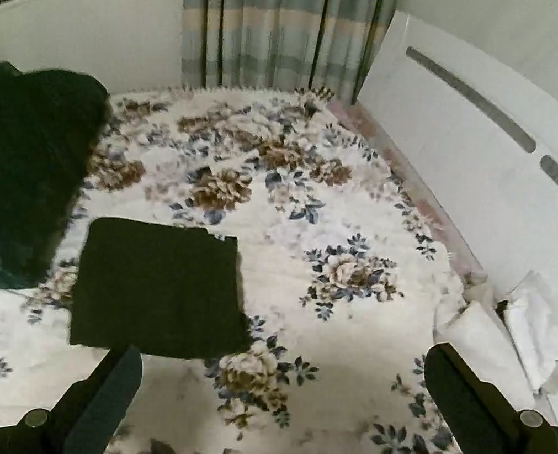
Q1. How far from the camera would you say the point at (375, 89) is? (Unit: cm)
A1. 131.9cm

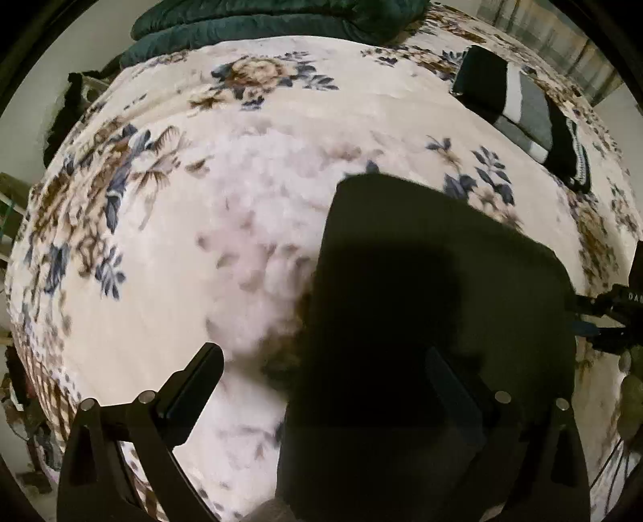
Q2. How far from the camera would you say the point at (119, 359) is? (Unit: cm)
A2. 15.6cm

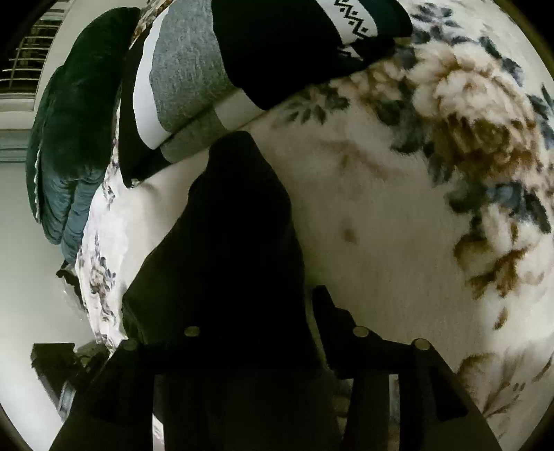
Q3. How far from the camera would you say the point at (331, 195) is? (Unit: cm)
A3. 12.0cm

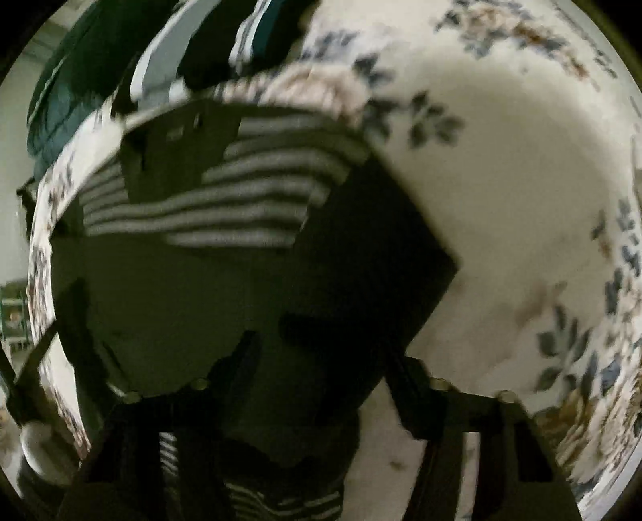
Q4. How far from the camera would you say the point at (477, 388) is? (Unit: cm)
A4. 13.5cm

